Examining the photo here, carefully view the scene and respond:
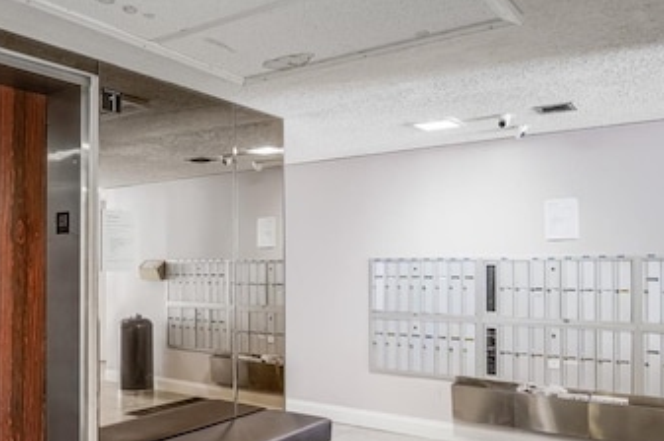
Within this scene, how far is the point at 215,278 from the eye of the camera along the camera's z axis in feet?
11.8

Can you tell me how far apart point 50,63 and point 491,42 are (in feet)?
6.53

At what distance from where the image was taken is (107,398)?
2954mm

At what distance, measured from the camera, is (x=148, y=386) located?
327 cm

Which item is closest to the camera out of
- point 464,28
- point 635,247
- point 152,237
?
point 464,28

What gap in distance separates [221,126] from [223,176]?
0.97 ft

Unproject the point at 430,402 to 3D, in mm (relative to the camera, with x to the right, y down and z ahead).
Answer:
(809, 1529, 5208)

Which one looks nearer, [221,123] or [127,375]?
[127,375]

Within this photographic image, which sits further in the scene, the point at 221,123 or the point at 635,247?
the point at 635,247

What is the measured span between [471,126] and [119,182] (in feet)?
8.58

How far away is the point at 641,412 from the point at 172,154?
3.58 metres

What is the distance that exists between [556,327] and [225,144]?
2.77m

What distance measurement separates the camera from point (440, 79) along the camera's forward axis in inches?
137

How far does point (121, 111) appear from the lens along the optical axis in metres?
3.12

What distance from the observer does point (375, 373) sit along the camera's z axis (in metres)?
5.49

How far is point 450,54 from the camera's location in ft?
10.1

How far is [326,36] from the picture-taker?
107 inches

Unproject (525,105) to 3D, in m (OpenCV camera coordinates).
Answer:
(1.17, -0.69, 4.07)

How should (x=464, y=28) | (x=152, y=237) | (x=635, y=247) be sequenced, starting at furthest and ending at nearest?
1. (x=635, y=247)
2. (x=152, y=237)
3. (x=464, y=28)

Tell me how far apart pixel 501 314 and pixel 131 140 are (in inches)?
123

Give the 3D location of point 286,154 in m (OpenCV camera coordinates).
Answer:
(-0.42, -0.57, 5.56)

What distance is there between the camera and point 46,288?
2971mm
